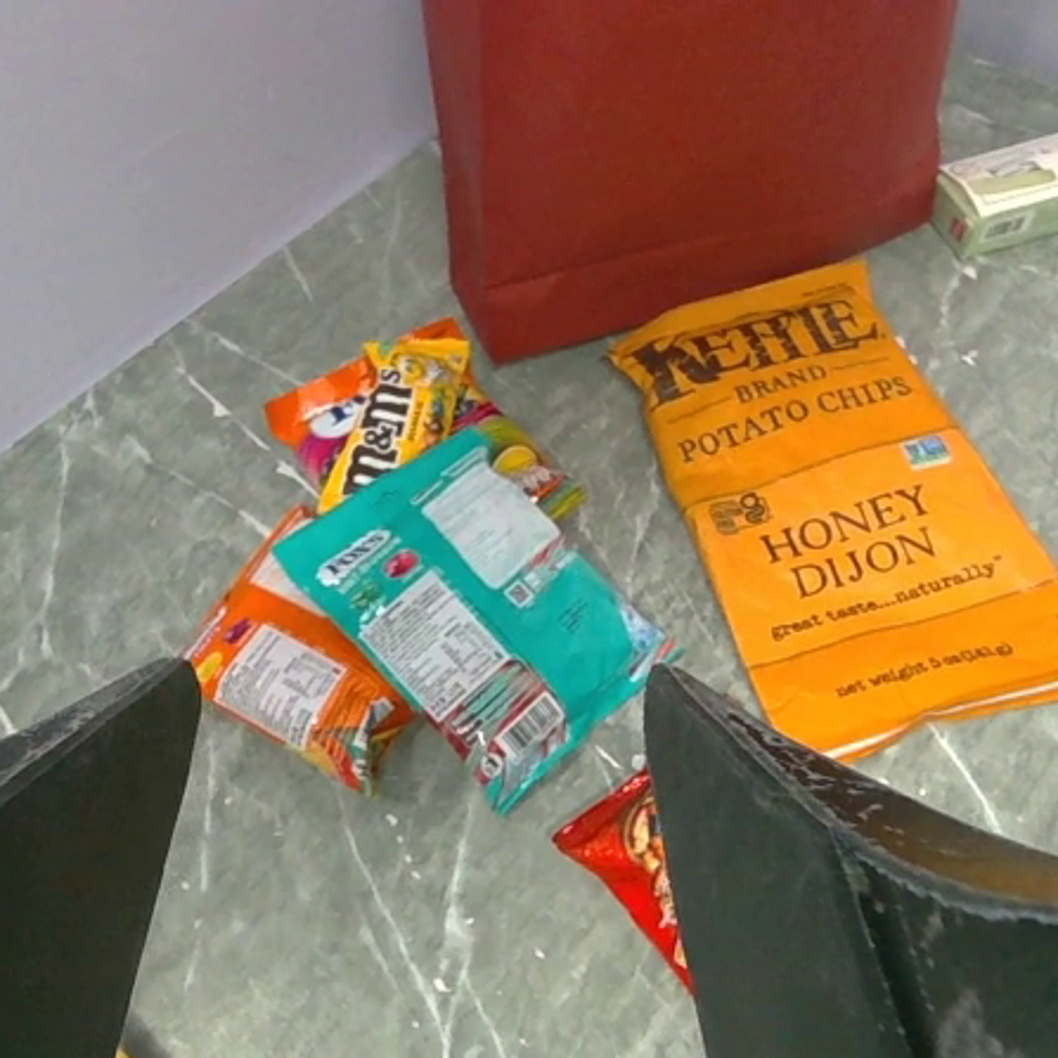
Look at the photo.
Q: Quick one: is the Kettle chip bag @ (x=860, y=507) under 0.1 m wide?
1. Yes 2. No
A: 2
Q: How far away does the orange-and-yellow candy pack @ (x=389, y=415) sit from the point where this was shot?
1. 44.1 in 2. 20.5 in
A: 2
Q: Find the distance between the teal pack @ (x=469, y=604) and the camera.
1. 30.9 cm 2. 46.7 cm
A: 2
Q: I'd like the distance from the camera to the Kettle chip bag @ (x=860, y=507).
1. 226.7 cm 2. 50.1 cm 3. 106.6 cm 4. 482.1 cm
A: 2
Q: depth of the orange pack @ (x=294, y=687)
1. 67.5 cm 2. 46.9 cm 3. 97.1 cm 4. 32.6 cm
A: 2
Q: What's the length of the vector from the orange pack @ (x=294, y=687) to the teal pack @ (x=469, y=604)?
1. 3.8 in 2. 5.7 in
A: 1
